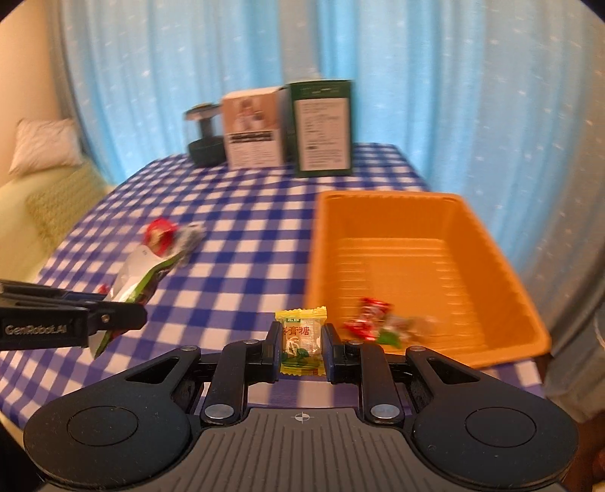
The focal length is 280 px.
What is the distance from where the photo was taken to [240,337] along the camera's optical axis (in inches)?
11.41

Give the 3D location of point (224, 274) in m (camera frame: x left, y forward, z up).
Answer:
(0.104, 0.370, -0.017)

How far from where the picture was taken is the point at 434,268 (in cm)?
34.7

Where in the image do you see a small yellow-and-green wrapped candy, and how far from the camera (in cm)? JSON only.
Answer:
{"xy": [301, 341], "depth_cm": 13.4}

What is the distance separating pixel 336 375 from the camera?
9.2cm

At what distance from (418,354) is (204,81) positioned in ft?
3.516

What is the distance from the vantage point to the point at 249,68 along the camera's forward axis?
0.775m

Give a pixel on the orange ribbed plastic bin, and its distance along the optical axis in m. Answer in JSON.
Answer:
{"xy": [488, 273], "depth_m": 0.268}

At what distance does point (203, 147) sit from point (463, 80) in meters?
0.744

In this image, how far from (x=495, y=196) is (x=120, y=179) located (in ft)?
5.795

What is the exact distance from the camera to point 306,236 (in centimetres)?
42.2

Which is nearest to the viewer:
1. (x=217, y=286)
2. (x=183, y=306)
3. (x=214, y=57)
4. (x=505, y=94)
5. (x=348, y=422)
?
(x=348, y=422)

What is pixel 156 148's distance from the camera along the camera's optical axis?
1083mm

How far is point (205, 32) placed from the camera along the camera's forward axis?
27.10 inches

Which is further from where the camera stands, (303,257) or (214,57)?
(214,57)

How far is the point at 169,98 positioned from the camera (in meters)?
0.912

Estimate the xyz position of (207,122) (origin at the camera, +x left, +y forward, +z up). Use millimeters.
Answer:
(249, 653, 368)

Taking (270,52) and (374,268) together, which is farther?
(270,52)

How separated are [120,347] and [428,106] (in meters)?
0.932
